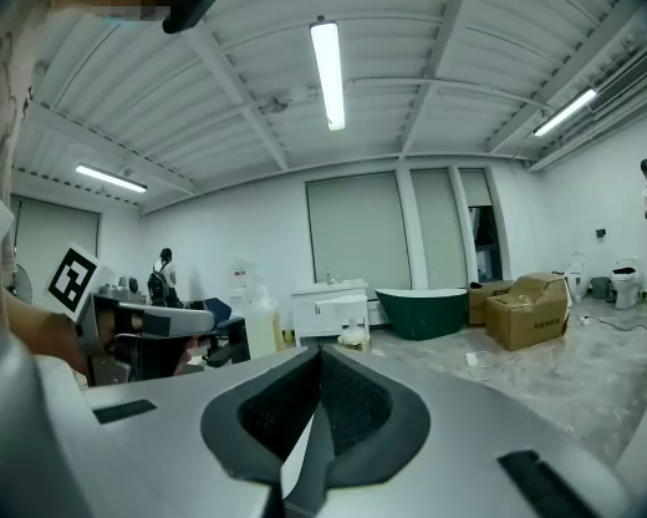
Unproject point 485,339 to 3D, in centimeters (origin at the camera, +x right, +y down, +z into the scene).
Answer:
(188.8, 94.0, 169.2)

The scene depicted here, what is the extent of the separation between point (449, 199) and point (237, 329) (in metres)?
3.632

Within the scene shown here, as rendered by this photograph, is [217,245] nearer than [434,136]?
No

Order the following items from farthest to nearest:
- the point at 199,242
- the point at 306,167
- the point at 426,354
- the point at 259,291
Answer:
the point at 199,242 > the point at 306,167 > the point at 426,354 > the point at 259,291

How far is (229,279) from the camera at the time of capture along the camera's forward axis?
9.934 ft

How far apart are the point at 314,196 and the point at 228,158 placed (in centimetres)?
155.2

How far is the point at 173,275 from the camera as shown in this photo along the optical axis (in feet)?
8.496

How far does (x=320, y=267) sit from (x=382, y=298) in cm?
112.6

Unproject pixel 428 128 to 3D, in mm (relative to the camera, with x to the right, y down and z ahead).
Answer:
(1582, -1953, 2274)

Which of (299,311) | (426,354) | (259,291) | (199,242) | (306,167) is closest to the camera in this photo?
(259,291)

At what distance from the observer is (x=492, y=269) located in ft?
9.281

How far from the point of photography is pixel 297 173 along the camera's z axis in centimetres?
313.9

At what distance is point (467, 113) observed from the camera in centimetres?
184.4

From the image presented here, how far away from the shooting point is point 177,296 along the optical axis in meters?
2.542

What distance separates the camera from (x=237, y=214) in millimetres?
3216

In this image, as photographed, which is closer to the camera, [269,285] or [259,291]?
[259,291]

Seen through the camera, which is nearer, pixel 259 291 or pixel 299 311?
pixel 259 291

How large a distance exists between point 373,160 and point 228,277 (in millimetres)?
3263

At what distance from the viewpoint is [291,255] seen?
307.3cm

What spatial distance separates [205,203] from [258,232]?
1.372m

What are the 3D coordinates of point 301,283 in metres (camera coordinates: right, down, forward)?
(-0.354, 0.395, 3.027)

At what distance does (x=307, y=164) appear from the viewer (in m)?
2.857

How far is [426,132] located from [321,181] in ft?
6.199
